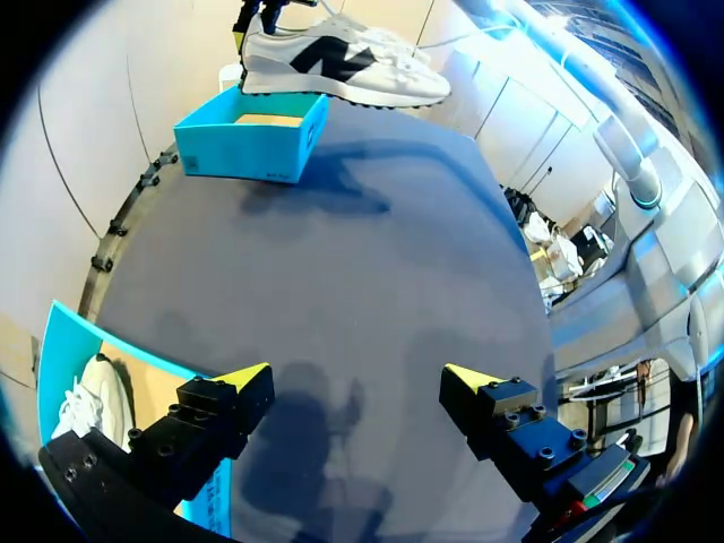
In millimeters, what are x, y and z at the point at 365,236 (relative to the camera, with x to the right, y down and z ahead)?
(12, -75, 446)

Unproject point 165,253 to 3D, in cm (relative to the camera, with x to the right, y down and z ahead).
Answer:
(-35.7, -4.3, 33.3)

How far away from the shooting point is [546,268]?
1.84 m

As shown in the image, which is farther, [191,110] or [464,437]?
[191,110]

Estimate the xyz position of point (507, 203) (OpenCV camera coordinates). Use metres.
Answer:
(0.499, -0.250, 0.670)

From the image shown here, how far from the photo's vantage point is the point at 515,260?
52.6 centimetres

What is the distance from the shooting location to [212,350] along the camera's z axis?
28.5 cm

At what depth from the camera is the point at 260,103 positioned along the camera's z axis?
0.59 meters

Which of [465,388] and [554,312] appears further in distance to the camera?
[554,312]

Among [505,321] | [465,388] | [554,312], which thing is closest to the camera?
[465,388]

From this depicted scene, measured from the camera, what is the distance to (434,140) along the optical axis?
2.527 feet

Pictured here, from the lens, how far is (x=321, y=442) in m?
0.26

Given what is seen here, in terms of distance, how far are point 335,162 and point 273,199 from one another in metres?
0.20

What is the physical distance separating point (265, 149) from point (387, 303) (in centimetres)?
37.3

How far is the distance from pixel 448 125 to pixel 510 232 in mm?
1793

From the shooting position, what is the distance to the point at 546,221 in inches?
84.98

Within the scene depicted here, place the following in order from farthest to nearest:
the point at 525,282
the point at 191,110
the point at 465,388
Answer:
the point at 191,110 → the point at 525,282 → the point at 465,388

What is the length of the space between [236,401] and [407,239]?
0.44 meters

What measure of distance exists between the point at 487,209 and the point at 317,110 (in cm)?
52.8

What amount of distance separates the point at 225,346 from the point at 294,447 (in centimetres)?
17.0

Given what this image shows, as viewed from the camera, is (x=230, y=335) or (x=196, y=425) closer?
(x=196, y=425)

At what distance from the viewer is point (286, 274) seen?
1.220 ft

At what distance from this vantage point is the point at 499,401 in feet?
0.18
